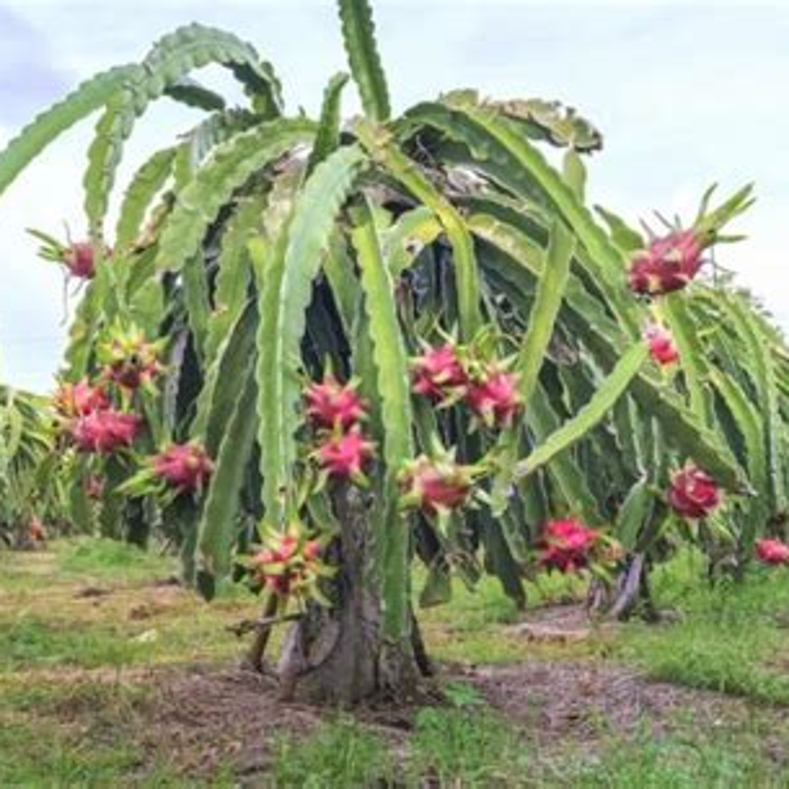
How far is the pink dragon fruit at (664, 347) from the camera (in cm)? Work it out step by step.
Edge pixels: (654, 324), (669, 366)
Real size ≈ 11.4 cm
Apparent size = √((669 − 654)² + (366 − 324)²) = 45 px
Focal length ≈ 1230 px
Depth = focal length × real size / apparent size = 1230 × 11.4 / 45 = 311.6 cm
